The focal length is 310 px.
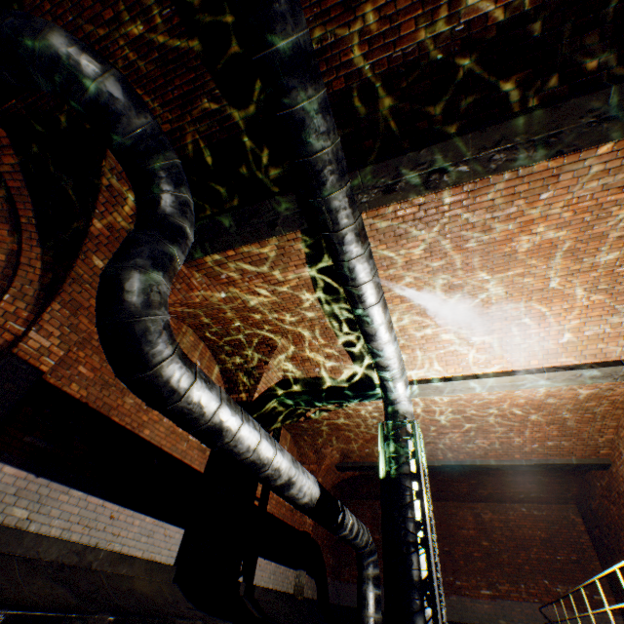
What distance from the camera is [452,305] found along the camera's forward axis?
5.84 meters

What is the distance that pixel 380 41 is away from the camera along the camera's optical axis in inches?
127

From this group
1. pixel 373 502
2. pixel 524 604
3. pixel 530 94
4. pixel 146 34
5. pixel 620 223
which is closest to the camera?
pixel 530 94

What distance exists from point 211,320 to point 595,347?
764 cm

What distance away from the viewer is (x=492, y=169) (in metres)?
3.63

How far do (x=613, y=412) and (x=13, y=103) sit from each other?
13.2 m

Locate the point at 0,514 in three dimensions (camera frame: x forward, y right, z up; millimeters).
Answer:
(3705, -3699, -2403)

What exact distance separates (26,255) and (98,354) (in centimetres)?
174

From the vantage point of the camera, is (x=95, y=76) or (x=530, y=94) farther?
(x=530, y=94)

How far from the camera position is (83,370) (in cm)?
486

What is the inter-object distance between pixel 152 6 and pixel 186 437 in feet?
22.3

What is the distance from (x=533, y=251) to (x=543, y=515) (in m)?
12.8

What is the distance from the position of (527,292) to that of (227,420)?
5318mm

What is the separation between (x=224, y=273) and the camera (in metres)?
5.63

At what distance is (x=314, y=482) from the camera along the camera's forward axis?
577cm

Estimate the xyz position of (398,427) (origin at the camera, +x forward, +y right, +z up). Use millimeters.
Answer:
(6312, 1746, -2338)

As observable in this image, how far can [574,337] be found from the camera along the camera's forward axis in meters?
5.84

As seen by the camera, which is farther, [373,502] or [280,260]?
[373,502]

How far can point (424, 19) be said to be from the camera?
10.1ft

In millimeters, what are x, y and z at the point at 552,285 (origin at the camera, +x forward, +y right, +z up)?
(5270, 4059, 453)

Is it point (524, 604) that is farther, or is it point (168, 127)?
point (524, 604)

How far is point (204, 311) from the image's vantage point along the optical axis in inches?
257

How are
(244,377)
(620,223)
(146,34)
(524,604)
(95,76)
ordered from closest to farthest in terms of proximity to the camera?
(95,76) → (146,34) → (620,223) → (244,377) → (524,604)
